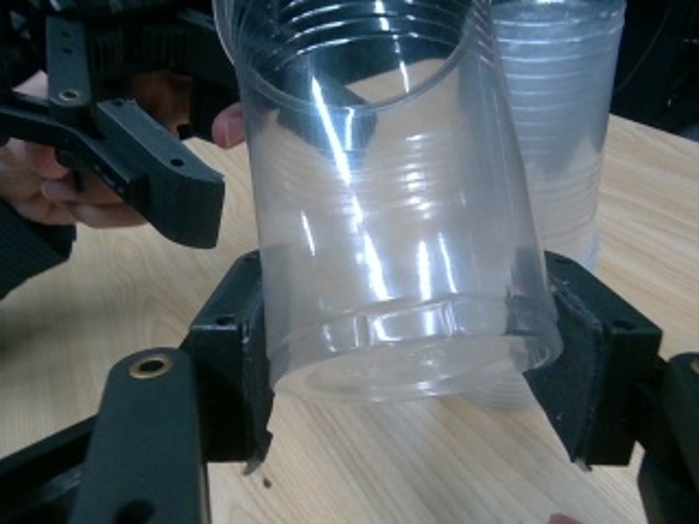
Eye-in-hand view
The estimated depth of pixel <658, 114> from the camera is 146 cm.
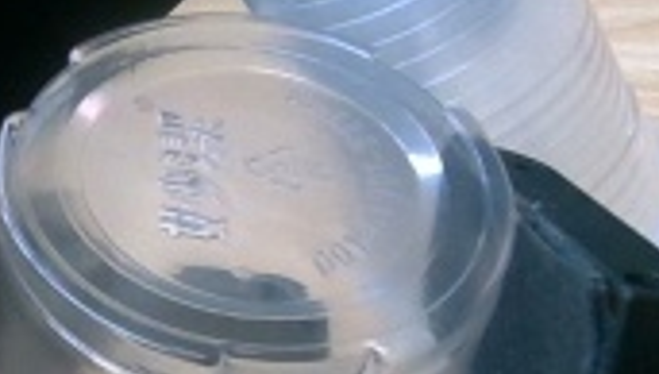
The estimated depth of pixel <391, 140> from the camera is 9 cm.
